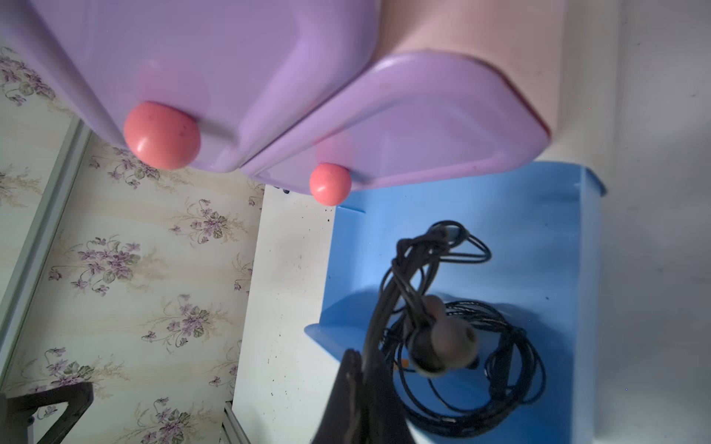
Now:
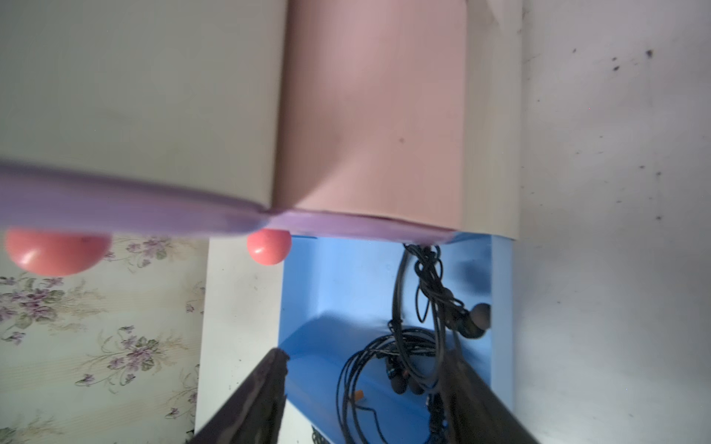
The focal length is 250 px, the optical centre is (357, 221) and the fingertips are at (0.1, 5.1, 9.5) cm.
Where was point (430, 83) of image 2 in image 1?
out of view
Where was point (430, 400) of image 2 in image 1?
[491, 366]
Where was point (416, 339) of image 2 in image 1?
[474, 312]
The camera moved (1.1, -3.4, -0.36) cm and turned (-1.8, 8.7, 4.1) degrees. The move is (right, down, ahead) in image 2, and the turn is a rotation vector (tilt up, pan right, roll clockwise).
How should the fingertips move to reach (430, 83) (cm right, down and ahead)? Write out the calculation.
Match in image 1: out of view, so can't triangulate
Depth ≈ 7.9 cm
Right of the camera ≈ 2.3 cm
Down from the camera ≈ -4.1 cm
Offset = (right, down, depth) - fingertips = (2.3, -4.1, 7.9) - (0.1, 5.1, 9.5) = (2.2, -9.2, -1.6) cm
Between the fingers? no
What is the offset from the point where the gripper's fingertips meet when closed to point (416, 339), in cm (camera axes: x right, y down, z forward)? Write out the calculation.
Match in image 1: (474, 312)
Lens distortion: small
Without the rotation = (474, 312) rotated by (1.8, -8.7, -4.1) degrees = (435, 292)
Shift in y = 292 - 339 = -47 px
Pixels from centre = 292 - 221 = 71 px
Depth = (focal length × move down - pixels from centre × move ahead) / shift = (250 × (-3.4) - 71 × (-0.36)) / (-47) = (-850 - (-25.56)) / (-47) = -824.44 / (-47) = 17.5 cm
Right of the camera ≈ 4.1 cm
Down from the camera ≈ 7.7 cm
Offset = (right, down, depth) - fingertips = (4.1, 7.7, 17.5) - (0.1, 5.1, 9.5) = (4.0, 2.6, 8.0) cm
Between the fingers? no
